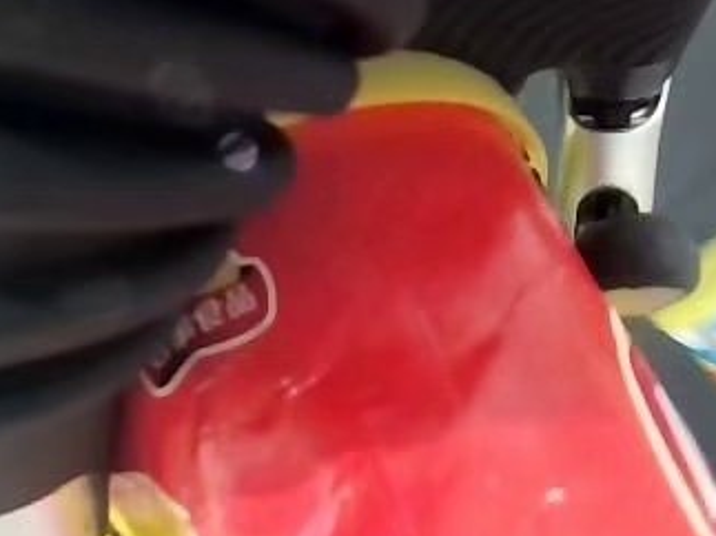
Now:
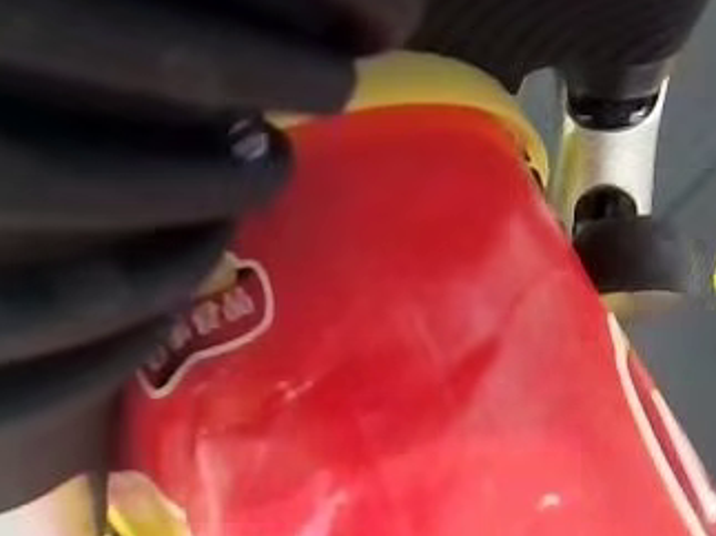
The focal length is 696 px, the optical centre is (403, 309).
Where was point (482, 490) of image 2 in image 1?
moved
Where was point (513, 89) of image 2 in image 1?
on the gripper
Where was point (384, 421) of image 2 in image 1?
moved
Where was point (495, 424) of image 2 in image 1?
moved
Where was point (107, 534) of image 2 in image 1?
on the gripper
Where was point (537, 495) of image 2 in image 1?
moved
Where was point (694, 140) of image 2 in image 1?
hidden
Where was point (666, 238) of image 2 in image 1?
on the gripper
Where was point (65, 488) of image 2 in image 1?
on the gripper
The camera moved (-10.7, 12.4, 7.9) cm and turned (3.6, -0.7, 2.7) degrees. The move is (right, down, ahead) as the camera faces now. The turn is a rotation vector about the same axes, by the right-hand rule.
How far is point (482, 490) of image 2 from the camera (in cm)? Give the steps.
Match in image 1: it moved, so can't triangulate
Depth by eye ≈ 7.2 cm
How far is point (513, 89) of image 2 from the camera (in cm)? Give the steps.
Match in image 1: it moves with the camera, so can't triangulate
Depth by eye ≈ 10.2 cm
